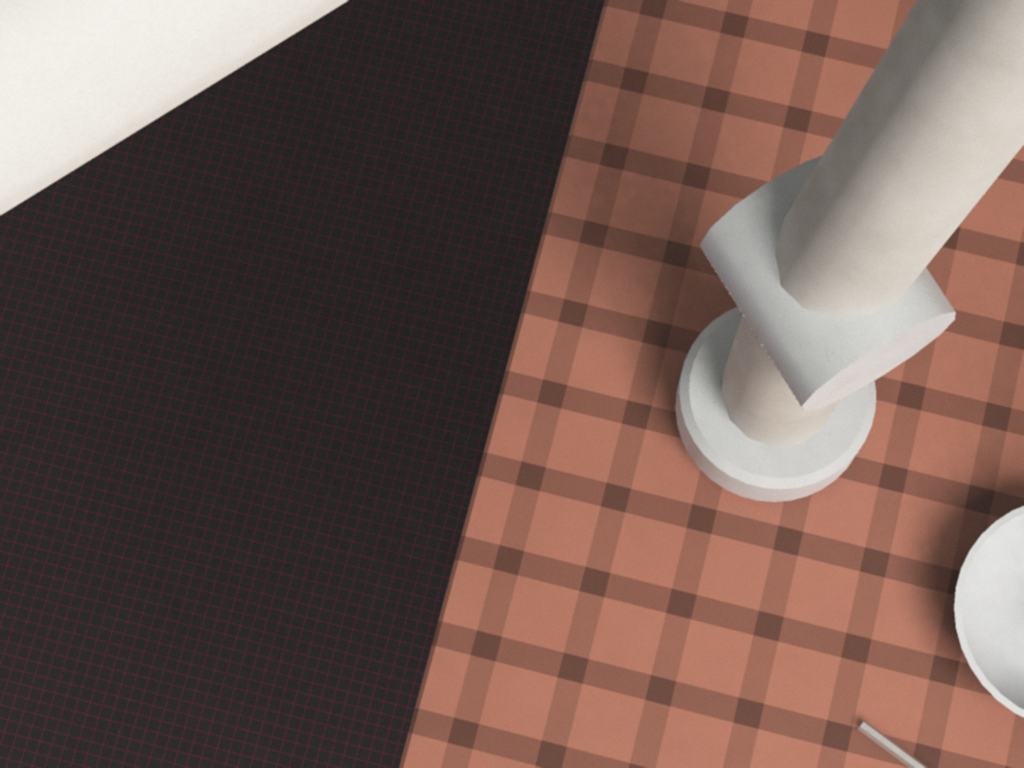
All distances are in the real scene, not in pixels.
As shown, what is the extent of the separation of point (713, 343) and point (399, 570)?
957 mm

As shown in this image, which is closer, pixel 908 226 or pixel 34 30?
pixel 34 30

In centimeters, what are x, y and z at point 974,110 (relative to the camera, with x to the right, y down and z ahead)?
(13.2, -7.8, 61.6)

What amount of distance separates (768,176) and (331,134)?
40.11 inches

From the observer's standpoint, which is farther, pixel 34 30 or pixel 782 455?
pixel 782 455

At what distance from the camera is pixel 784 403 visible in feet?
2.887

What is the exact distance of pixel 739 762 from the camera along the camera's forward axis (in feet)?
3.111

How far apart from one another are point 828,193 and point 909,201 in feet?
0.136

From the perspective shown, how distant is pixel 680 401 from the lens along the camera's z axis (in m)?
0.959

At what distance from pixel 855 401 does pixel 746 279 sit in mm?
186

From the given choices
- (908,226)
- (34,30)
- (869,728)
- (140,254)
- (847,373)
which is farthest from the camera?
(140,254)

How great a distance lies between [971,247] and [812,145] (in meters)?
0.089

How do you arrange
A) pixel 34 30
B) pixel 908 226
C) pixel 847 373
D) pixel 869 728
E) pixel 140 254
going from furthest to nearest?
pixel 140 254 > pixel 869 728 > pixel 847 373 > pixel 908 226 > pixel 34 30

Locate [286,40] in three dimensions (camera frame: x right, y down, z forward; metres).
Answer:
(-0.210, -0.320, 2.012)

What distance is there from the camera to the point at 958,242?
3.312 feet

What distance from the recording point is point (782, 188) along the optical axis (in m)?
0.777

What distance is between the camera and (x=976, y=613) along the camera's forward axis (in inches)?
37.48

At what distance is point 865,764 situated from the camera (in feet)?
3.109

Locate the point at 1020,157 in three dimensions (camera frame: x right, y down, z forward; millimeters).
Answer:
(240, -107, 1020)

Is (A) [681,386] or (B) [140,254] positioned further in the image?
(B) [140,254]

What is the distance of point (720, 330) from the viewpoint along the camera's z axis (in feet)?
3.159

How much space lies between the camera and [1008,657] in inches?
37.56

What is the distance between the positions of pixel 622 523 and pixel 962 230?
0.213 metres
